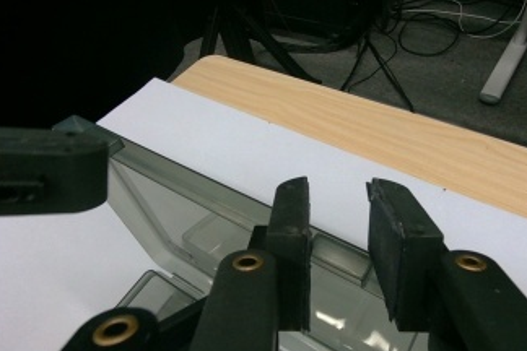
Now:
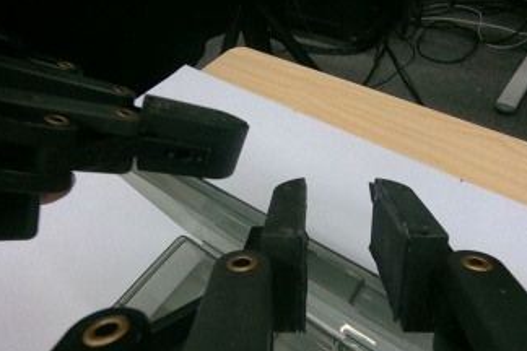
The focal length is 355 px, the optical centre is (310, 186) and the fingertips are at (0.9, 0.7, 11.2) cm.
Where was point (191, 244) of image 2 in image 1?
[160, 278]
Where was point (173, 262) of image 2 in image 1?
[147, 292]
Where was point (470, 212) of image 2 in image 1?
[455, 222]
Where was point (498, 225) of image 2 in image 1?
[484, 235]
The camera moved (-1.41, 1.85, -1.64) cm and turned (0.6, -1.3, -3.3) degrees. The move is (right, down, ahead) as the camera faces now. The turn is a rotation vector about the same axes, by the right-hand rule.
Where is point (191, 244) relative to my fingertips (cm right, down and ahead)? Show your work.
In image 1: (160, 278)
Lens distortion: small
With the camera's turn undone = (160, 278) rotated by (-0.6, 1.3, 3.3) degrees = (164, 273)
Shift in y = 273 - 244 = 29 px
Pixels from centre = 273 - 186 = 87 px
Depth = (focal length × move down - pixels from centre × move ahead) / shift = (355 × 1.85 - 87 × (-1.64)) / 29 = (656.75 - (-142.68)) / 29 = 799.43 / 29 = 27.6 cm
Right of the camera = (x - centre x) × depth / focal length = (191 - 310) × 27.6 / 355 = -9.3 cm
Down from the camera = (y - centre y) × depth / focal length = (244 - 186) × 27.6 / 355 = 4.5 cm
From the fingertips = (right, down, depth) - fingertips = (-9.3, 4.5, 27.6) - (0.9, 0.7, 11.2) = (-10.2, 3.8, 16.4) cm
If I closed now, would that point be between the fingertips? no
